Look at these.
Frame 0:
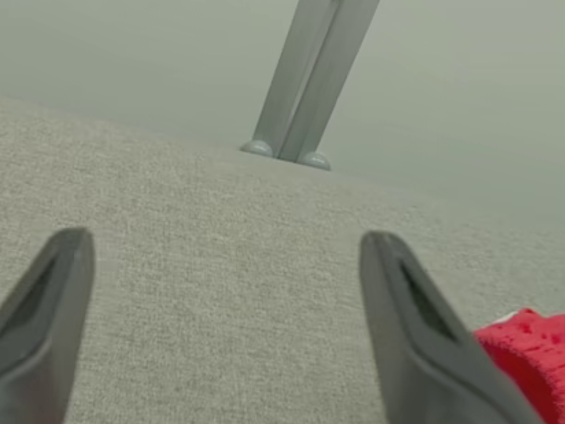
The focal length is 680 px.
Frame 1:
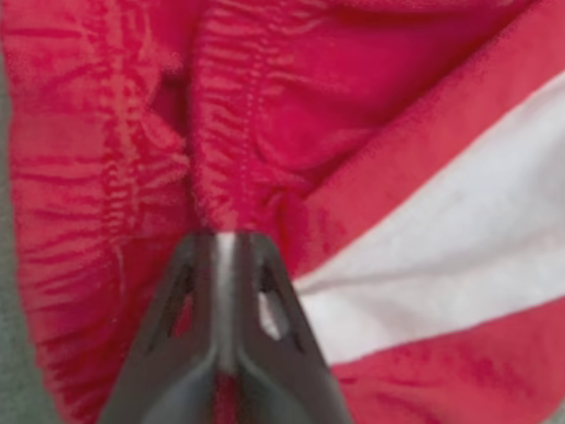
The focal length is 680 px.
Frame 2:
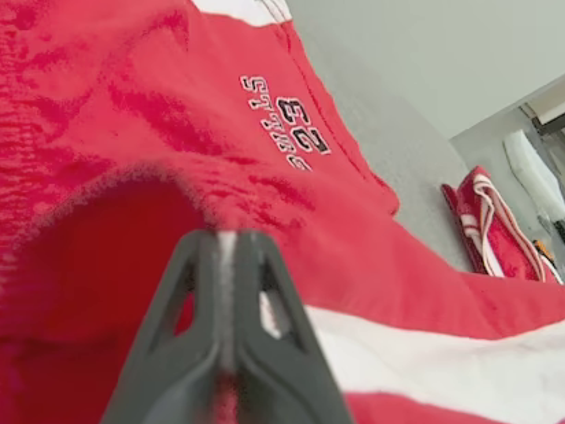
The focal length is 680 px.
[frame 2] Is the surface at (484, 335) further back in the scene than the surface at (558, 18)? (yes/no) No.
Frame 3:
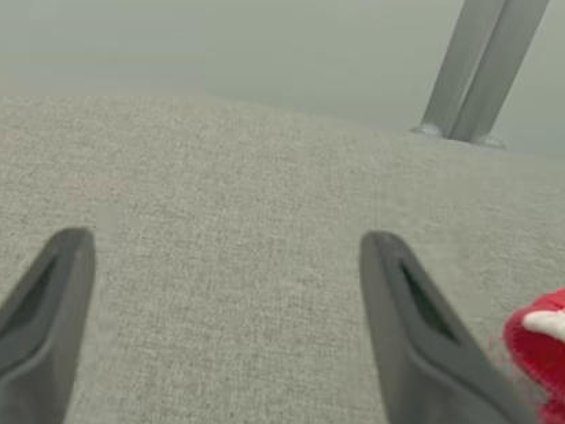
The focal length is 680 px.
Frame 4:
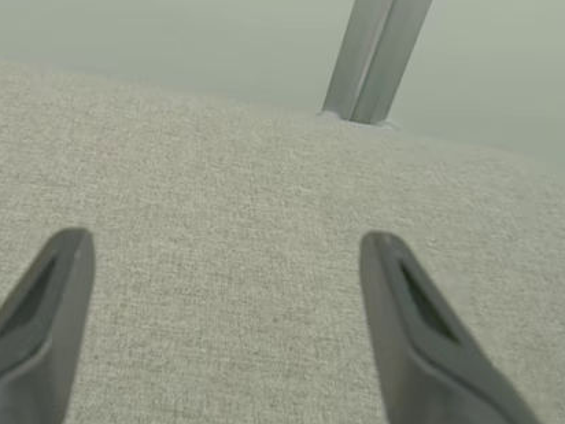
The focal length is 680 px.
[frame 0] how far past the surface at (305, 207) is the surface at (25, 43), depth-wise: 10.7 in.
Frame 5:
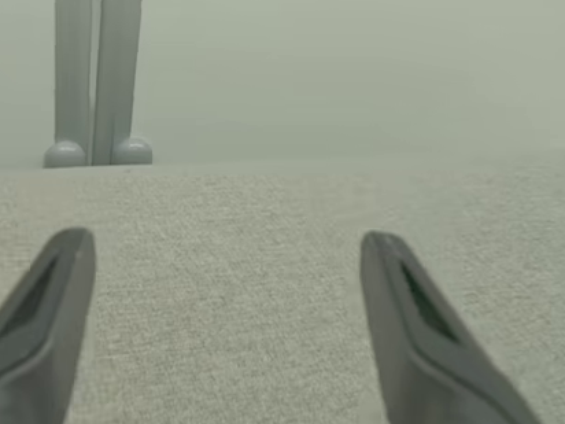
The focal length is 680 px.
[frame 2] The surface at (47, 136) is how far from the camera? 6.6 in.
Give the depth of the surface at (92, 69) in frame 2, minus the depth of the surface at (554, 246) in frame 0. -9.9 in.
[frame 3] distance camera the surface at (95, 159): 12.5 in.
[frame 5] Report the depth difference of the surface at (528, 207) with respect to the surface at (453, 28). -15.0 in.
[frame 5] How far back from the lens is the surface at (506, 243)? 13.5 in.
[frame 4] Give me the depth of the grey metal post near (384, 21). 28.2 in.
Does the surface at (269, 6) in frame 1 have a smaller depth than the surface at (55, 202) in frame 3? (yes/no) Yes.
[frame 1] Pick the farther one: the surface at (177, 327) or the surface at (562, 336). The surface at (562, 336).
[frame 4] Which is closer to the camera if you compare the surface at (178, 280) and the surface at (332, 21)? The surface at (178, 280).
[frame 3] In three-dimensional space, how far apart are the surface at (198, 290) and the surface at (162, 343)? 1.2 in.
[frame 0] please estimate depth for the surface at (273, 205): 14.6 in.
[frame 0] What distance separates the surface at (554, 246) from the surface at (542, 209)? 17.3 in.
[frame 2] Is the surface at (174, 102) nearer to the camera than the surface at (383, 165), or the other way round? The surface at (174, 102).
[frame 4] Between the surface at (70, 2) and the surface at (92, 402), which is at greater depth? The surface at (70, 2).
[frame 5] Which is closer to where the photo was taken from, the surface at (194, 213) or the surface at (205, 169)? The surface at (194, 213).
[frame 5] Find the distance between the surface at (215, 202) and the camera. 13.2 in.
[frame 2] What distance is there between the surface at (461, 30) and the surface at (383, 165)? 26.1 in.
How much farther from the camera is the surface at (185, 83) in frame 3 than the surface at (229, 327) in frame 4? 18.4 in.
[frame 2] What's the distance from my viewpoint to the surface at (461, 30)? 41.7 in.
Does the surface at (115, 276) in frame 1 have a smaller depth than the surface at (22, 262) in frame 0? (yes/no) Yes.
